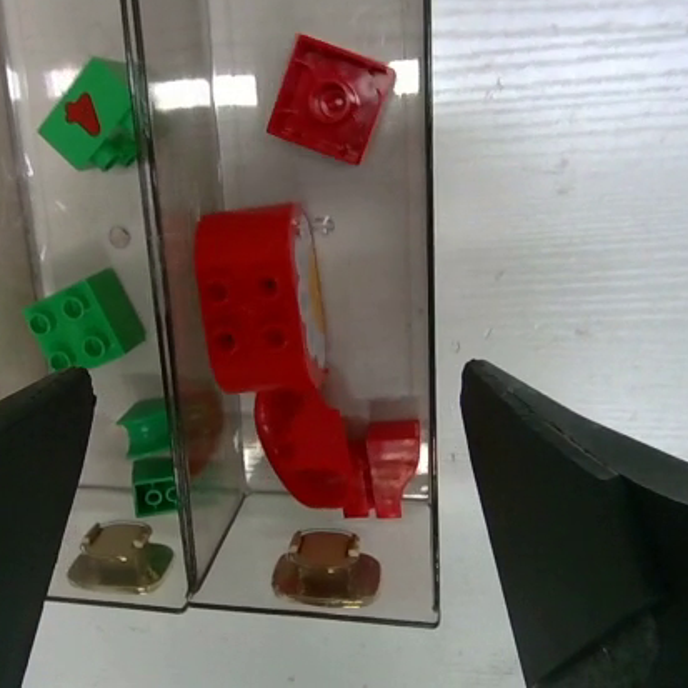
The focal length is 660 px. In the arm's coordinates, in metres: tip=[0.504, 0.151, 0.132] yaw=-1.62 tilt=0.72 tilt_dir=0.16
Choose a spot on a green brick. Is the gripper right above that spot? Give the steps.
Green brick: pixel (85, 325)
Spot straight below the gripper: (326, 309)
Offset right in the picture ≈ -0.089 m
Offset up in the picture ≈ -0.007 m
Picture right, in the arm's axes = (cos(yaw), sin(yaw)) = (cos(-1.62), sin(-1.62)) = (-0.049, -0.999)
Picture up, in the arm's axes = (-sin(yaw), cos(yaw)) = (0.999, -0.049)
Move = offset right × picture right + offset up × picture up = -0.089 × (-0.049, -0.999) + (-0.007) × (0.999, -0.049) = (-0.003, 0.089) m
Target = tip + move = (0.504, 0.151) + (-0.003, 0.089) = (0.501, 0.240) m
Distance to move = √((-0.003)² + 0.089²) = 0.089 m
Lined up (within 0.02 m)? 0.089 ≥ 0.02, so no
